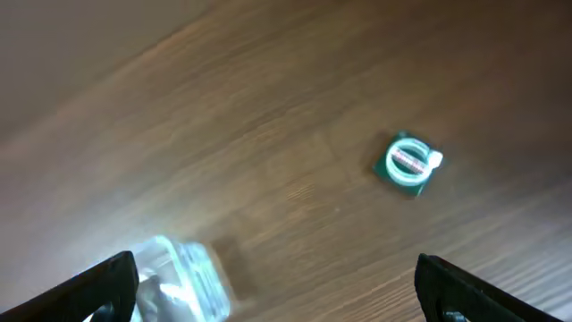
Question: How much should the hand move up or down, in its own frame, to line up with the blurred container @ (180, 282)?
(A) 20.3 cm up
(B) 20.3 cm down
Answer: B

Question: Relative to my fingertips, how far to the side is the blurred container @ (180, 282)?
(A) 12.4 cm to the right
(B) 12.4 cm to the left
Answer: B

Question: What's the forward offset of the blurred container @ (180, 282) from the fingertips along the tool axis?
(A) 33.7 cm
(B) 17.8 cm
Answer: B

